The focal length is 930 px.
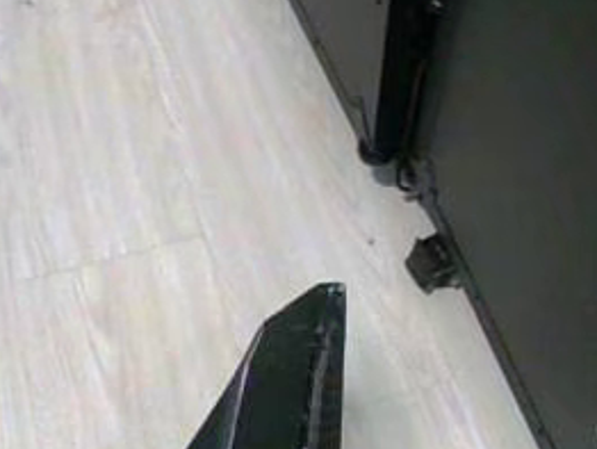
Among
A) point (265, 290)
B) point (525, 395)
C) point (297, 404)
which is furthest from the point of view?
point (265, 290)

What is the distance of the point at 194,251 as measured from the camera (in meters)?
0.976

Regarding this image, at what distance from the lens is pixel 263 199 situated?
101.3 centimetres

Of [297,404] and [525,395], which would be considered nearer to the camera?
[297,404]

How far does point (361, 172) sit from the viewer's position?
1.027 meters

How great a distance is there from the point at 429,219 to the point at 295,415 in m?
0.916

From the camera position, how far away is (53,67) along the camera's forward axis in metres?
1.118

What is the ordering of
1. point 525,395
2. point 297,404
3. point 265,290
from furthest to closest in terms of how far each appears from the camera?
point 265,290 → point 525,395 → point 297,404

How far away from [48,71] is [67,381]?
39.3cm

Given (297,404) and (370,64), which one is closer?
(297,404)

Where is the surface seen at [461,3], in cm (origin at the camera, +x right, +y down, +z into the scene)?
(13.1, -17.5, 73.4)

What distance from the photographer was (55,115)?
107.8 centimetres

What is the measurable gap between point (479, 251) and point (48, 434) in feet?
1.369

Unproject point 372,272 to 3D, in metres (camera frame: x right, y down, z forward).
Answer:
(0.077, 0.050, 0.952)

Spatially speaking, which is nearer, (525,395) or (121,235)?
(525,395)

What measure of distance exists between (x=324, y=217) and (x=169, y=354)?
21.5 cm

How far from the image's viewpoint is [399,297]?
932 mm

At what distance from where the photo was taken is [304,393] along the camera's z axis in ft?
0.283

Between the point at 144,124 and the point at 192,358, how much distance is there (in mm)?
299

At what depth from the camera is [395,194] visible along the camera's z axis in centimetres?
100.9

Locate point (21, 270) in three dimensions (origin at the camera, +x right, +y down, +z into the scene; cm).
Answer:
(-27.1, 4.5, 96.5)

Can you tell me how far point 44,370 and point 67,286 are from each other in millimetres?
90

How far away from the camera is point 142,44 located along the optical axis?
1142 mm
